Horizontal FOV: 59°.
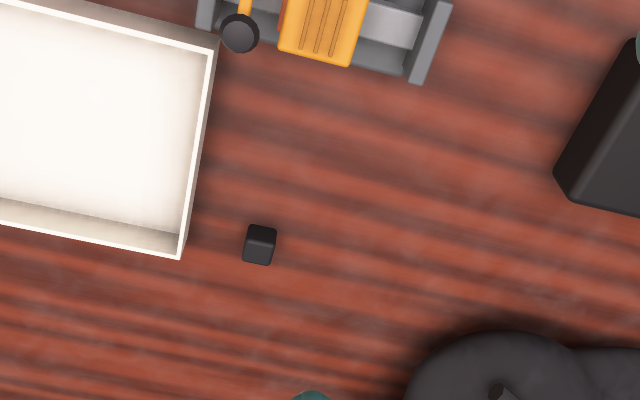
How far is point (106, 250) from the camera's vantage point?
0.553 m

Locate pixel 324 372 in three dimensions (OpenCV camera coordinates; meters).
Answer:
(0.005, 0.199, 0.652)

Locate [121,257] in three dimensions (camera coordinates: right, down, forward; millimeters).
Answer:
(-196, 57, 558)

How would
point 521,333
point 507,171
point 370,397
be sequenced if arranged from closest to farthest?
point 507,171, point 521,333, point 370,397

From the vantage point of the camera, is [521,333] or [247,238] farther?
[521,333]

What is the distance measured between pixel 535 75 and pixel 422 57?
11.7 cm

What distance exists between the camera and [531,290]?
57.9cm

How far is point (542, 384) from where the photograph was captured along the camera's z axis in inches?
21.40

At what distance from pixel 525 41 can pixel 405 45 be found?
0.101m

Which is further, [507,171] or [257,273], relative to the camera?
[257,273]

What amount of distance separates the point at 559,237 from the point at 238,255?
0.310 meters

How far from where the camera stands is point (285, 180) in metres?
0.507

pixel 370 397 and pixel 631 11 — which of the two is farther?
pixel 370 397

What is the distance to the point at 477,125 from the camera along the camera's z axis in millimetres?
475

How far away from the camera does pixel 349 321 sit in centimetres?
60.6

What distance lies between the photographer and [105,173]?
502 millimetres

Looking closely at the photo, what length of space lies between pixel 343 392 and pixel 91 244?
335 millimetres

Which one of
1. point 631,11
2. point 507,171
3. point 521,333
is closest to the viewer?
point 631,11

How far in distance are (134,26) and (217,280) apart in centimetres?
26.9

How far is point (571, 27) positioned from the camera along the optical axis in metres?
0.428

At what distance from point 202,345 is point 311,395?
0.479 m

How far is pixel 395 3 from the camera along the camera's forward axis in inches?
15.90

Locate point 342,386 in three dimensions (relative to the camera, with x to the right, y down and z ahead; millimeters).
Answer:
(27, 220, 666)
